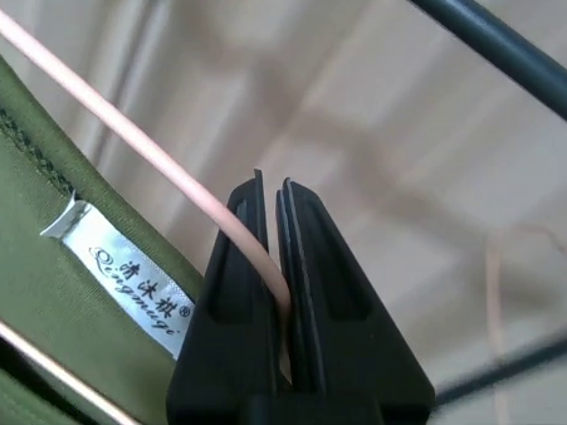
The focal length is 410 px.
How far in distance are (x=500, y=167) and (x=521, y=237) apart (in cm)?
11.4

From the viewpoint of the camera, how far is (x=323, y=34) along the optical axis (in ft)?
1.606

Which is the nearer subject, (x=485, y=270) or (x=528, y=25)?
(x=528, y=25)

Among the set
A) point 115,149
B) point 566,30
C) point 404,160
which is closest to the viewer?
point 566,30

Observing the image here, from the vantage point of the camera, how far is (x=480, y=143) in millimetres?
511

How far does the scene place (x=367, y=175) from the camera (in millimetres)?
581

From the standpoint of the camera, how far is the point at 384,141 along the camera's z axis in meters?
0.545

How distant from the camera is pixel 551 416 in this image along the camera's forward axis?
75.9 cm

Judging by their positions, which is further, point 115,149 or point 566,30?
point 115,149

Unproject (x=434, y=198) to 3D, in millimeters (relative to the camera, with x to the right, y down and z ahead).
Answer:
(205, -20, 575)

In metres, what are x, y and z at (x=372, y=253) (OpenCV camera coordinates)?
(0.142, 0.065, 0.664)

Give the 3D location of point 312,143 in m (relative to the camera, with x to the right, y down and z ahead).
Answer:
(0.041, -0.097, 0.580)

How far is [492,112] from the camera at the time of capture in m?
0.484

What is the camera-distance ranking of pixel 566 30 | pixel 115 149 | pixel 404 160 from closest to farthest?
pixel 566 30, pixel 404 160, pixel 115 149

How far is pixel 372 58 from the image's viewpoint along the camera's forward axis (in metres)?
0.489

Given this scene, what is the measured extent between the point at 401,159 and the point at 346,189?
0.091 meters

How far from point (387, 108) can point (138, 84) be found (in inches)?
14.42

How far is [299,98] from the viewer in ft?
1.794

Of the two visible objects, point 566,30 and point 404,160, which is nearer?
point 566,30

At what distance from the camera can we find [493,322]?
671mm

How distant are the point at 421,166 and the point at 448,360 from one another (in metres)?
0.395

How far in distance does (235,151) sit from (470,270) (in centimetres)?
39.4

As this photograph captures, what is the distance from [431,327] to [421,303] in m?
0.055
